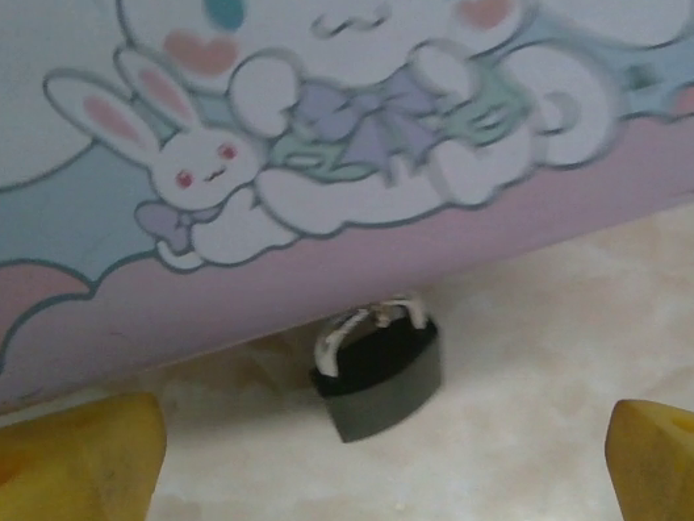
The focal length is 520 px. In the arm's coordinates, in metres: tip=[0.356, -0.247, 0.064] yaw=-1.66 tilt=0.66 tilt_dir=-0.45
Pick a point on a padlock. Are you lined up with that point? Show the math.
Padlock: pixel (379, 369)
Spot straight below the gripper: (358, 403)
Gap right in the picture ≈ 0.004 m
Gap up in the picture ≈ 0.007 m
Picture right, in the arm's axes = (cos(yaw), sin(yaw)) = (cos(-1.66), sin(-1.66)) = (-0.089, -0.996)
Picture up, in the arm's axes = (-sin(yaw), cos(yaw)) = (0.996, -0.089)
Move = gap right × picture right + gap up × picture up = 0.004 × (-0.089, -0.996) + 0.007 × (0.996, -0.089) = (0.007, -0.005) m
Target = tip + move = (0.356, -0.247) + (0.007, -0.005) = (0.363, -0.252) m
Distance to move = √(0.007² + (-0.005)²) = 0.009 m
Lined up (within 0.02 m)? 0.009 < 0.02, so yes
